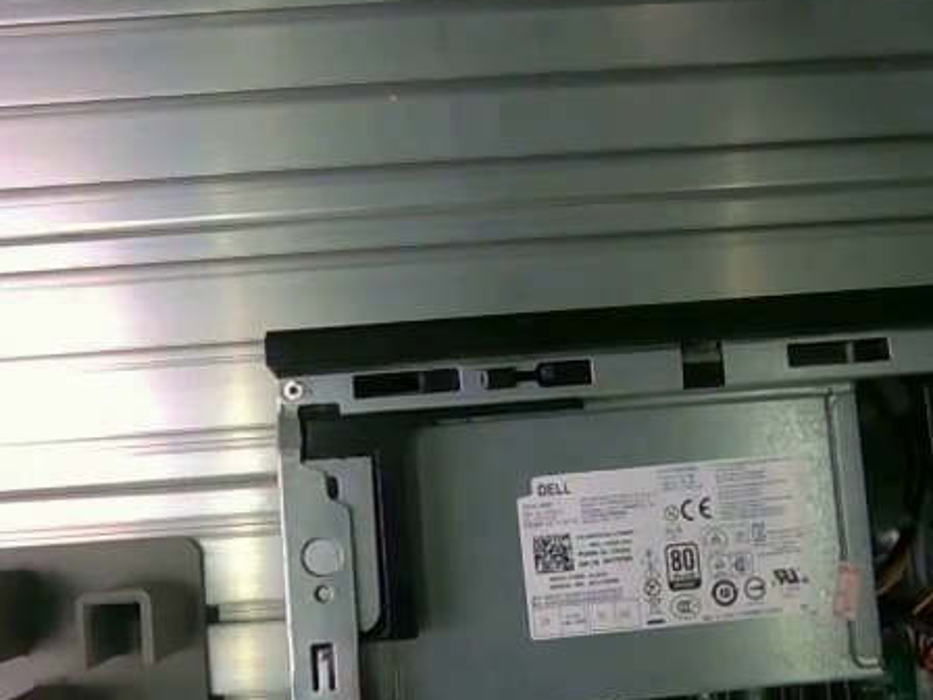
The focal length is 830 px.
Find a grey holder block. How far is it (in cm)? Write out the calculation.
Pixel: (138, 619)
Edges: (79, 631), (193, 621)
Apparent size = sqrt((193 - 79)^2 + (631 - 621)^2) = 114 px
Real size ≈ 4.9 cm
Distance = focal length * real size / apparent size = 830 * 4.9 / 114 = 35.7 cm
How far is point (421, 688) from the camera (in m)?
0.213
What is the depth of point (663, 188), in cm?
38.6
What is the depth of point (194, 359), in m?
0.377
